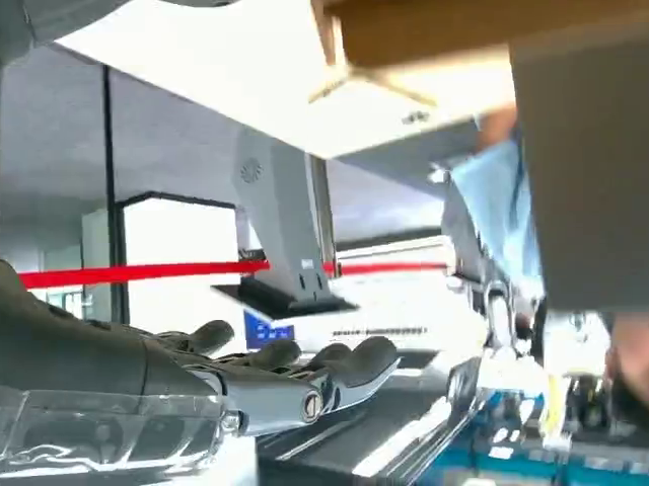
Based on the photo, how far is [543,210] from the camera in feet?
0.900

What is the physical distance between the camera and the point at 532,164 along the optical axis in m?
0.285

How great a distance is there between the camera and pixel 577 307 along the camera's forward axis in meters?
0.251

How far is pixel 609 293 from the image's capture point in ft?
0.808

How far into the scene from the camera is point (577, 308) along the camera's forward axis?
25.1 centimetres

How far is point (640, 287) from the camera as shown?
242 mm

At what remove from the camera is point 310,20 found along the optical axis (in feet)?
1.159
